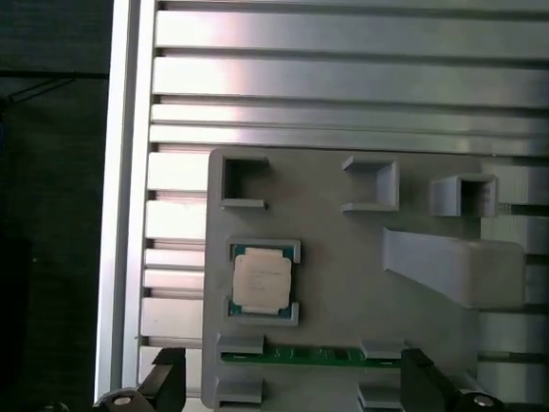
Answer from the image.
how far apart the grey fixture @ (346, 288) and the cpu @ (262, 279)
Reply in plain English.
Somewhere around 6.8 centimetres.
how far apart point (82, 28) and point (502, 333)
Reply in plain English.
Somewhere around 135.6 centimetres.
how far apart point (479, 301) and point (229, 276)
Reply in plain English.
Somewhere around 18.5 centimetres.
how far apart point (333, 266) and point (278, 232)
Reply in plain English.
Somewhere around 5.1 centimetres.
